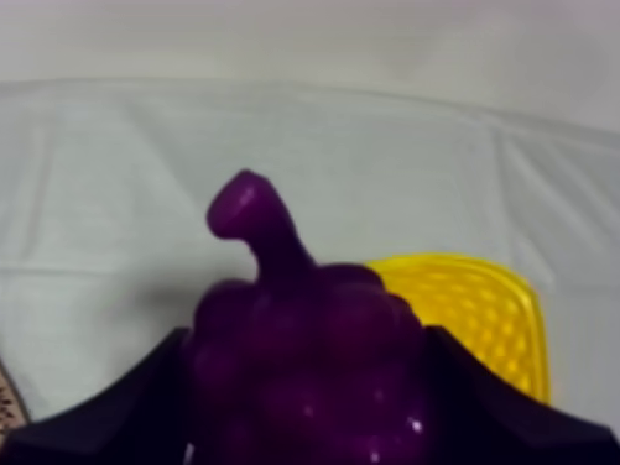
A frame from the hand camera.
**depth of the spot at pixel [474, 199]
Use inches. Reply in plain English.**
The camera sees the spot at pixel [474, 199] at a depth of 17.8 inches.

**How far does the camera sit from the grapes at [300, 335]? Use inches. Reply in plain English.**
The grapes at [300, 335] lies at roughly 3.9 inches from the camera.

**depth of the basket at [480, 309]
Use inches. Reply in plain English.**
The z-distance from the camera to the basket at [480, 309] is 14.2 inches.

**Please tell me the depth of the spot at pixel [37, 278] as seen from the camera. Use inches. Reply in plain English.**
The spot at pixel [37, 278] lies at roughly 14.2 inches from the camera.

